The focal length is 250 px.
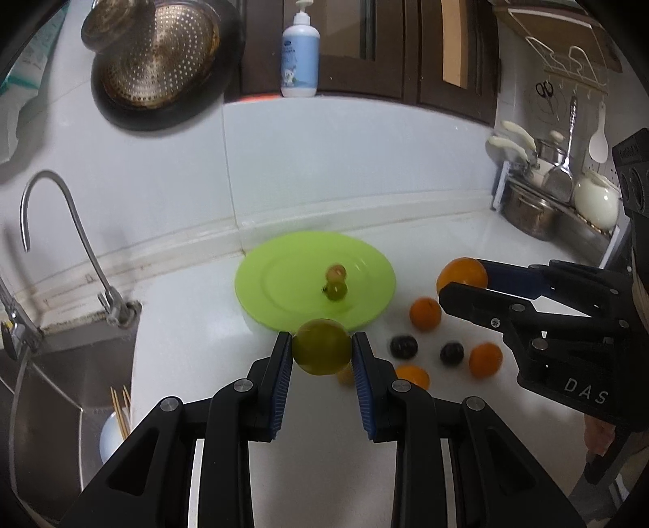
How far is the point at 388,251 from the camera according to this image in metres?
0.418

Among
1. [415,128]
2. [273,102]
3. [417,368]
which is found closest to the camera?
[417,368]

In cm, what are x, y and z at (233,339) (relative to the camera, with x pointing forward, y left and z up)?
(27.0, 10.2, -7.4)

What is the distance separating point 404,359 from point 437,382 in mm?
46

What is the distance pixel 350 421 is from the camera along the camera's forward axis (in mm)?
198

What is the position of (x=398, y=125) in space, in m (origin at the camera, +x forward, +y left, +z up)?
(0.388, -0.143, 0.279)

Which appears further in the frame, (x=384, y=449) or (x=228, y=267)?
(x=228, y=267)

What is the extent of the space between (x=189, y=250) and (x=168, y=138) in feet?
0.609

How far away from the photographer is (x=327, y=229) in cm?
45.5

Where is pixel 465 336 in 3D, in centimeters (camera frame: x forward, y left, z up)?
(27.0, -18.2, -7.6)

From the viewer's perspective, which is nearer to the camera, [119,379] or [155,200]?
[119,379]

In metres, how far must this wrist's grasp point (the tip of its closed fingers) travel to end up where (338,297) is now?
0.180

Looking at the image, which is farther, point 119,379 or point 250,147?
point 250,147

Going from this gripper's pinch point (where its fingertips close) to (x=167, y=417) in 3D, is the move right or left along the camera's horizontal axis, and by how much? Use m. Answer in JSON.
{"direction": "left", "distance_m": 0.048}

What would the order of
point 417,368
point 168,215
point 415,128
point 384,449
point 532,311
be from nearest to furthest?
point 532,311 < point 384,449 < point 417,368 < point 168,215 < point 415,128

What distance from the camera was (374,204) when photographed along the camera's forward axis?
466mm

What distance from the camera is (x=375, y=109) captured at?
0.355m

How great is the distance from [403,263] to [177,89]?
0.419m

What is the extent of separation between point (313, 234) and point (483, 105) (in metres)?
0.648

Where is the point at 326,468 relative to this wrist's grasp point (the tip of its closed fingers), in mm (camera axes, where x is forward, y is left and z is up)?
(32, -5, -125)

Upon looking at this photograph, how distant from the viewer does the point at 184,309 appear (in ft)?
1.002

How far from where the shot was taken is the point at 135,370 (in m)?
0.221

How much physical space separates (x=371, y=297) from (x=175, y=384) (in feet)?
0.833

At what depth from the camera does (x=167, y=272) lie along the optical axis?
370 mm

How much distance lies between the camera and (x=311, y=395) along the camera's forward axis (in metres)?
0.219

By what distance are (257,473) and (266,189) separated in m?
0.381

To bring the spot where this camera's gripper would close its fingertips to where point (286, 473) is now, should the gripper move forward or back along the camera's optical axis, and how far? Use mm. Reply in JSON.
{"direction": "forward", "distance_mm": 27}
